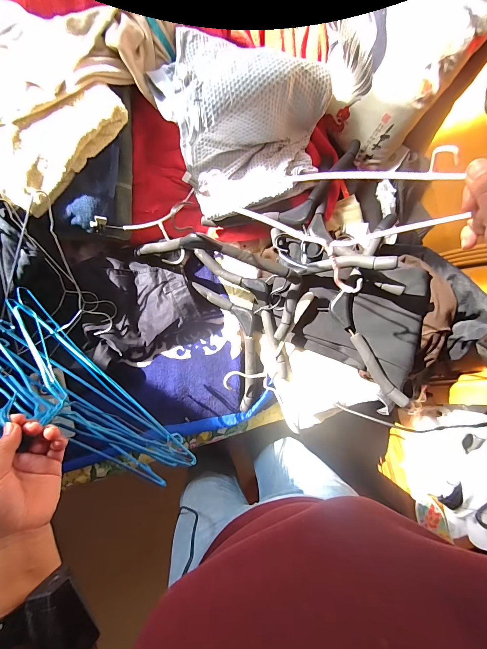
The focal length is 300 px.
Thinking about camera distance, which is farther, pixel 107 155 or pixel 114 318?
pixel 114 318

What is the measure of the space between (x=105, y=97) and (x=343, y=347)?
2.223ft

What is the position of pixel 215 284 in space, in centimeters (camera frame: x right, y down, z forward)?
(-7.0, -9.7, 74.3)

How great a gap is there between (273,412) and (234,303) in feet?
0.966

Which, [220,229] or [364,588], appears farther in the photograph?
[220,229]

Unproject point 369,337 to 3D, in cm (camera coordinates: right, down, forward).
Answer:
(27.7, 3.0, 66.5)

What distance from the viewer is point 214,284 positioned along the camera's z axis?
29.24 inches

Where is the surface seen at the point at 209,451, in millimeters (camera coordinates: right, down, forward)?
(-122, 461, 1097)

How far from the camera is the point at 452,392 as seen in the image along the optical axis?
775 millimetres

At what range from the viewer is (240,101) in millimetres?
562

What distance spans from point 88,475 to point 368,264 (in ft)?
2.632

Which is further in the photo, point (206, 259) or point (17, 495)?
point (206, 259)

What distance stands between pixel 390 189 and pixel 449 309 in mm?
303

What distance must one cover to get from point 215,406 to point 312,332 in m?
0.298

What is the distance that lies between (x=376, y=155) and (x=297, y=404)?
60.1 cm

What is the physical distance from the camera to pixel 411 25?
53.2 centimetres

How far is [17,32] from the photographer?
1.668 ft

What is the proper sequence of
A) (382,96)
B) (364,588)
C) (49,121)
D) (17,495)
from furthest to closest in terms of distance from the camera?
(382,96) > (49,121) > (17,495) > (364,588)

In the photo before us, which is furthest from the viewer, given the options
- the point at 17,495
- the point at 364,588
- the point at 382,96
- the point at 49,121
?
the point at 382,96

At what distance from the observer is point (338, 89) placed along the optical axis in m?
0.653

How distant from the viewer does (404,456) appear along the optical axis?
84.5 centimetres

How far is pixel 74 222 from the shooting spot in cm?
62.8

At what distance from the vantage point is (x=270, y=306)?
703 mm
